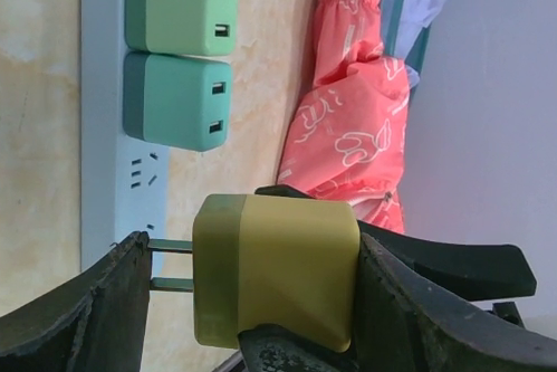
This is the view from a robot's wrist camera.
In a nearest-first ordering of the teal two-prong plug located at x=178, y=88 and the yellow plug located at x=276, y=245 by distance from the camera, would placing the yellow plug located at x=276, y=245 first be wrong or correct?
correct

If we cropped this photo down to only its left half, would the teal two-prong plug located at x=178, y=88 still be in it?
yes

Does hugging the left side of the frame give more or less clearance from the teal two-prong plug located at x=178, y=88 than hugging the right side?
less

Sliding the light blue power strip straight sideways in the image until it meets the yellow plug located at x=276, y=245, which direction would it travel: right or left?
right

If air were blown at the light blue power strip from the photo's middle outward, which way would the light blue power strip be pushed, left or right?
left

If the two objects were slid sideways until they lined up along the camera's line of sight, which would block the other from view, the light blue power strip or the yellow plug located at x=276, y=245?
the yellow plug

